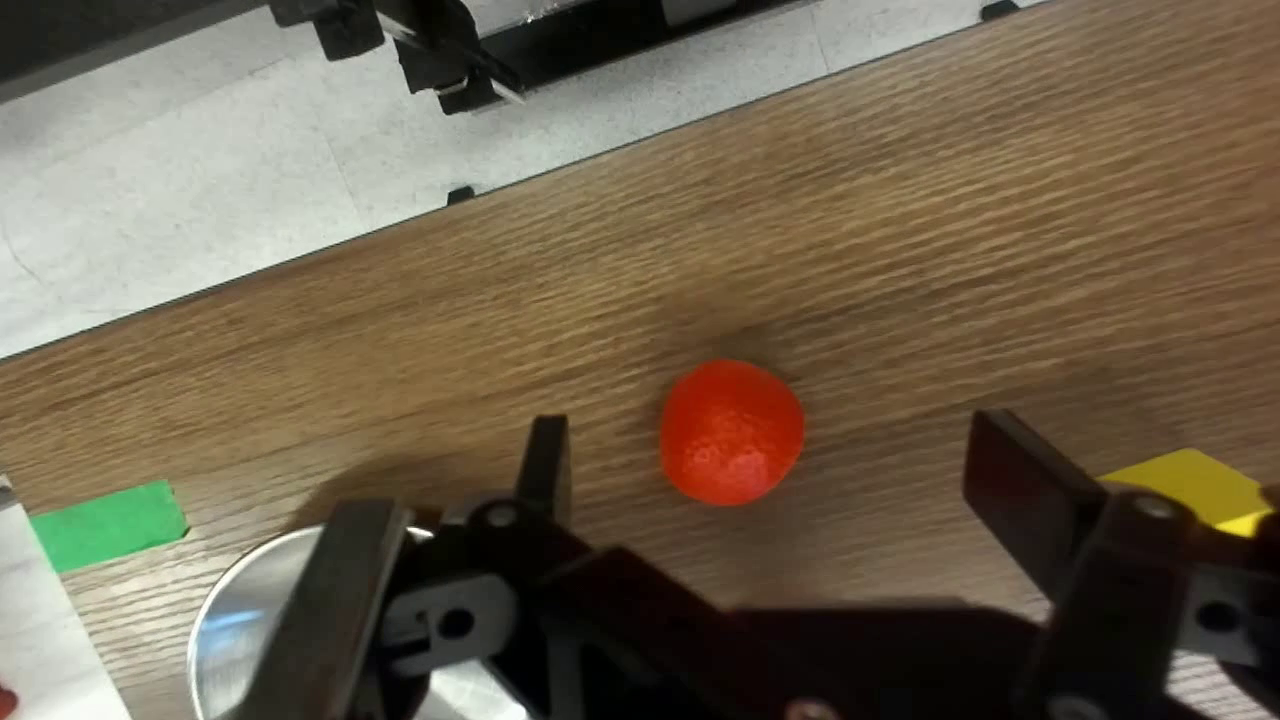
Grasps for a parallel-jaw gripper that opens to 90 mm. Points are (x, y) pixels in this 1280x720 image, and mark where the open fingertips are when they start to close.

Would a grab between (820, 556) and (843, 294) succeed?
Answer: No

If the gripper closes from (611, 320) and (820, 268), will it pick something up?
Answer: No

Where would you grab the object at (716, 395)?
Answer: [[628, 434], [834, 410]]

